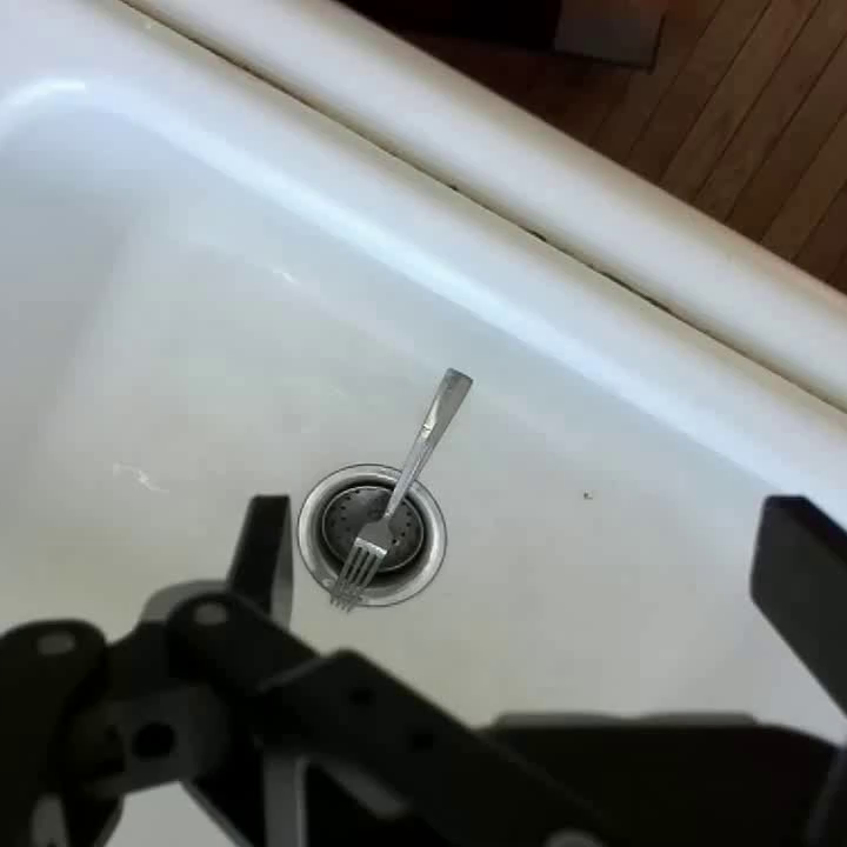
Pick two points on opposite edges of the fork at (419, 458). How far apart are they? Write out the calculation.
Real size ≈ 20.6 cm
Edges: (339, 607), (465, 374)
Apparent size = sqrt((465 - 339)^2 + (607 - 374)^2) = 265 px
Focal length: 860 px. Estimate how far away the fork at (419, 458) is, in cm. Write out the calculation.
Distance from the camera = focal length * real size / apparent size = 860 * 20.6 / 265 = 66.9 cm
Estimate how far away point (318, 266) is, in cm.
60.4
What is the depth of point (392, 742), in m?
0.08
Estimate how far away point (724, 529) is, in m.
0.60
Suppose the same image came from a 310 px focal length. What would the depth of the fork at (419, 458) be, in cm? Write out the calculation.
Distance from the camera = focal length * real size / apparent size = 310 * 20.6 / 265 = 24.1 cm
